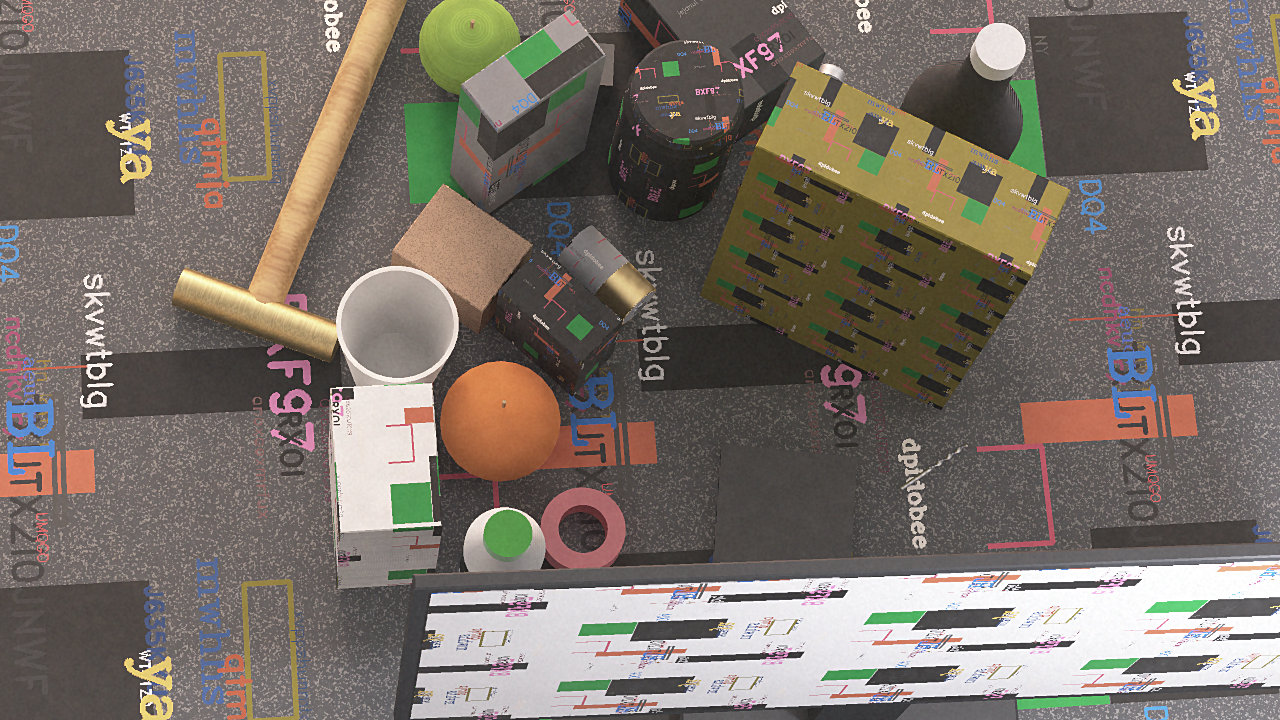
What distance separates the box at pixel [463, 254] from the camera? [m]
2.13m.
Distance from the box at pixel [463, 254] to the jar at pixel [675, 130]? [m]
0.17m.
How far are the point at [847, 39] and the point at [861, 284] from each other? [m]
0.27m.
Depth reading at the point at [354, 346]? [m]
2.12m.
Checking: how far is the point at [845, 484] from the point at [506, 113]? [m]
0.34m.
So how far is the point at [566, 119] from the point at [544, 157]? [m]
0.05m.
